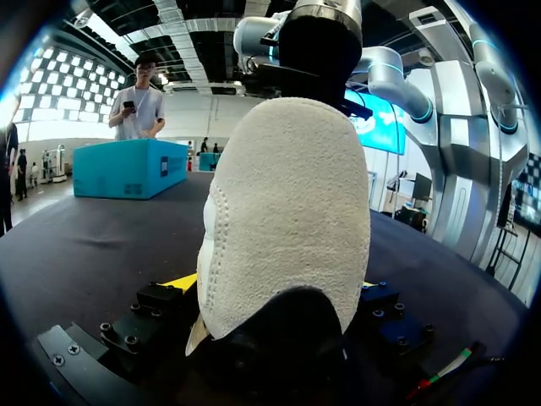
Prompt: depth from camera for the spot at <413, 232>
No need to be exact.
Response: About 34 centimeters.

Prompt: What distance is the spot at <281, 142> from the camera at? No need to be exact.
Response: About 5 centimeters.

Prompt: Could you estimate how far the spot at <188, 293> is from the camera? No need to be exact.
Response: About 7 centimeters.

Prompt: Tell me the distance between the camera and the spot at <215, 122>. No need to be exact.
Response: About 591 centimeters.

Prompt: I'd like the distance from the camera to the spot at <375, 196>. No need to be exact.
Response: About 294 centimeters.

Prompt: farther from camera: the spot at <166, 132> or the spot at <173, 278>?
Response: The spot at <166, 132>.

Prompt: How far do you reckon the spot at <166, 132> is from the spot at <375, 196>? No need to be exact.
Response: About 683 centimeters.

